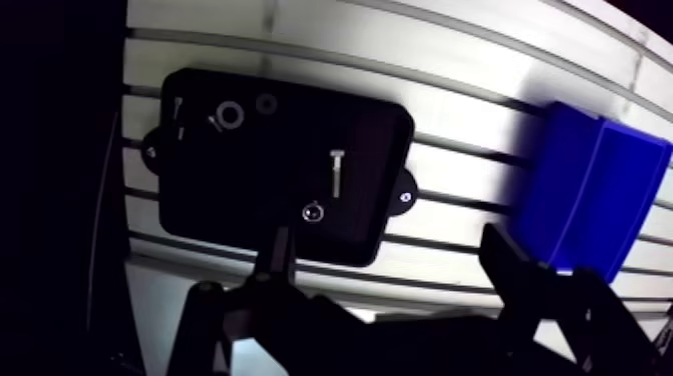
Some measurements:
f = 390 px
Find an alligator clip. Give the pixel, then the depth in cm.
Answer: I can't tell, because I don't see any alligator clip.
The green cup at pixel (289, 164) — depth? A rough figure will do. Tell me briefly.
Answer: I don't see a green cup.
